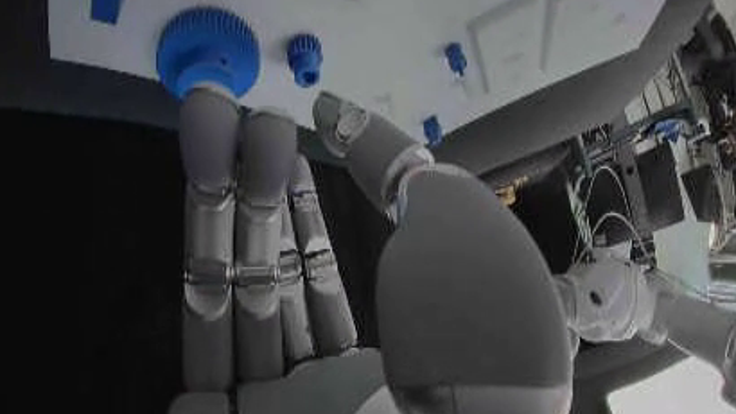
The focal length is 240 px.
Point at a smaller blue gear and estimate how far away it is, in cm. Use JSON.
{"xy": [304, 56], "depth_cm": 12.2}
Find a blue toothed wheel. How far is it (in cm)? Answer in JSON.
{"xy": [209, 52], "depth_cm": 9.8}
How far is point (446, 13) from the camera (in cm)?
13.0
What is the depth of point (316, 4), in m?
0.110
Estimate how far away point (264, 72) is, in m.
0.145
